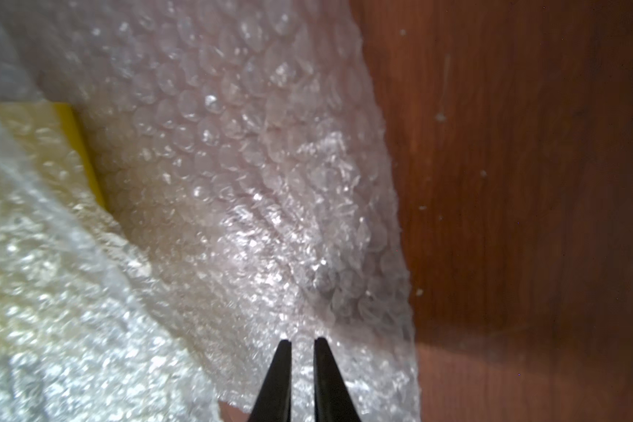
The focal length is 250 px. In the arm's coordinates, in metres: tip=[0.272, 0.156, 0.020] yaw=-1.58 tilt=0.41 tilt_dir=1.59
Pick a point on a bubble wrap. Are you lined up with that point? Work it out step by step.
Bubble wrap: at (220, 94)
Where the gripper would land: (315, 334)
Gap right in the picture ≈ -0.034 m
Gap up in the picture ≈ 0.085 m
Picture right, in the arm's axes = (cos(yaw), sin(yaw)) = (cos(-1.58), sin(-1.58)) = (-0.009, -1.000)
Picture up, in the arm's axes = (-sin(yaw), cos(yaw)) = (1.000, -0.009)
Move = gap right · picture right + gap up · picture up = -0.034 · (-0.009, -1.000) + 0.085 · (1.000, -0.009) = (0.085, 0.033) m
Goal = tip + move = (0.272, 0.156) + (0.085, 0.033) = (0.357, 0.189) m
Length of the move = √(0.085² + 0.033²) = 0.091 m
Lined up (within 0.02 m)? 0.091 ≥ 0.02, so no
